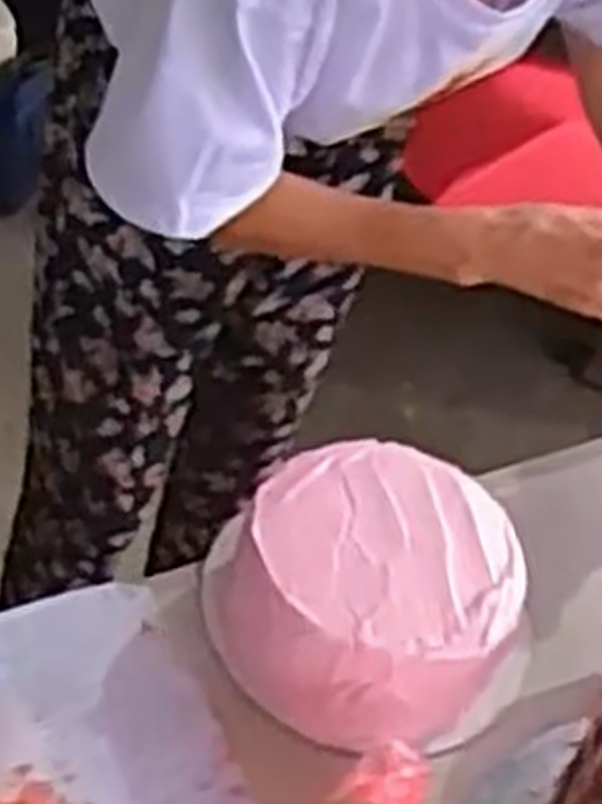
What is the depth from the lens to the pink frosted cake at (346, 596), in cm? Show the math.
Edges: (201, 596), (526, 596)
True span across the view ≈ 18.7 cm
Apparent span = 526 − 201 = 325 px
Focal length ≈ 1470 px
Distance = focal length × true span ÷ apparent span = 1470 × 18.7 ÷ 325 = 84.6 cm
